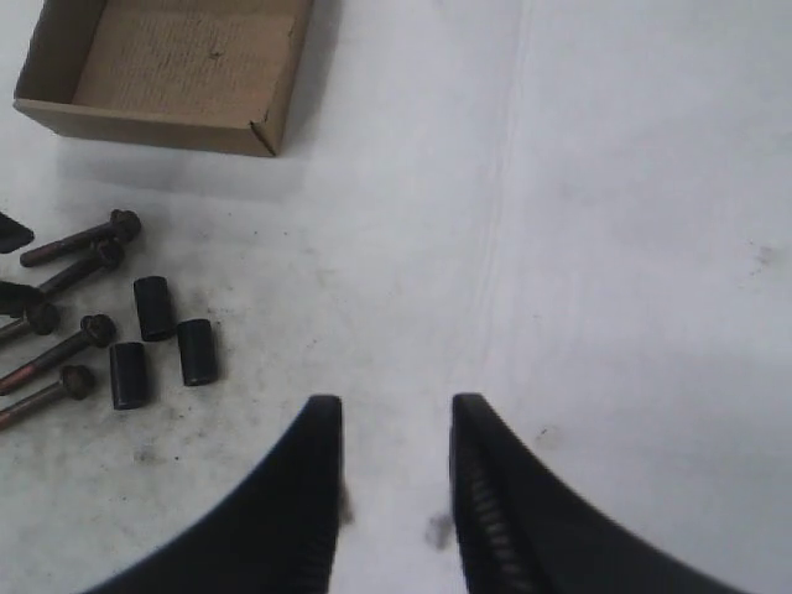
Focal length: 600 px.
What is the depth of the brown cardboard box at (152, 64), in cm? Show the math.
Real span ≈ 16.3 cm
Edges: (30, 52), (294, 79)
Apparent span = √((294 - 30)² + (79 - 52)²) = 265 px
Distance from the camera = focal length · real span / apparent span = 600 · 16.3 / 265 = 36.9 cm
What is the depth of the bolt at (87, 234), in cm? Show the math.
Real span ≈ 6.5 cm
Edges: (37, 248), (140, 221)
Apparent span = √((140 - 37)² + (248 - 221)²) = 106 px
Distance from the camera = focal length · real span / apparent span = 600 · 6.5 / 106 = 36.8 cm
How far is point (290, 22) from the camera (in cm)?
40.0
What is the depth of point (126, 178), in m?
0.383
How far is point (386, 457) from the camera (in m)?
0.316
